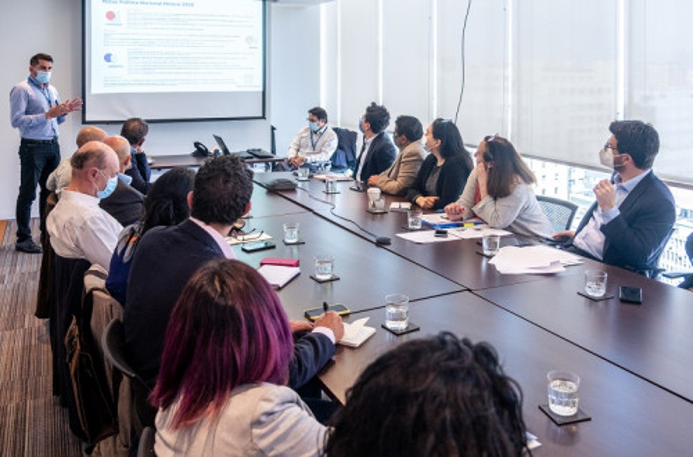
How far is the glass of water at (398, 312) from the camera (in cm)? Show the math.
Opposite edges: (397, 293), (396, 331)
Actual size ~ 12.3 cm
Apparent size = sqrt((397 - 396)**2 + (331 - 293)**2) = 38 px
Focal length ~ 640 px
Distance = focal length * actual size / apparent size = 640 * 12.3 / 38 = 207.2 cm
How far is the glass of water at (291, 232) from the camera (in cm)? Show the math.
Opposite edges: (290, 223), (290, 244)
Actual size ~ 10.7 cm
Apparent size = 244 - 223 = 21 px
Distance = focal length * actual size / apparent size = 640 * 10.7 / 21 = 326.1 cm
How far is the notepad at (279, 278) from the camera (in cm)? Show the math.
Opposite edges: (258, 269), (300, 272)
Actual size ~ 17.6 cm
Apparent size = sqrt((300 - 258)**2 + (272 - 269)**2) = 42 px
Distance = focal length * actual size / apparent size = 640 * 17.6 / 42 = 268.2 cm
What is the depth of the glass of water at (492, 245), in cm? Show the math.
Opposite edges: (490, 234), (490, 256)
Actual size ~ 10.2 cm
Apparent size = 256 - 234 = 22 px
Distance = focal length * actual size / apparent size = 640 * 10.2 / 22 = 296.7 cm
